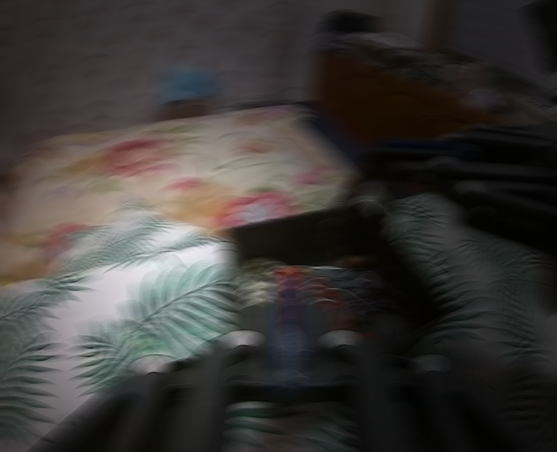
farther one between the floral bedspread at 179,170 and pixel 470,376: floral bedspread at 179,170
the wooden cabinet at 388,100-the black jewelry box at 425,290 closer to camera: black jewelry box
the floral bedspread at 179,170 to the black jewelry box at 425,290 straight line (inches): 34.0
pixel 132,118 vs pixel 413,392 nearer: pixel 413,392
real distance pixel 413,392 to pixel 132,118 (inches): 81.7
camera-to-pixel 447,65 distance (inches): 51.3
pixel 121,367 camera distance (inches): 6.8
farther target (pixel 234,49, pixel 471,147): pixel 234,49
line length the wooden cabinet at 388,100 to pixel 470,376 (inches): 63.2
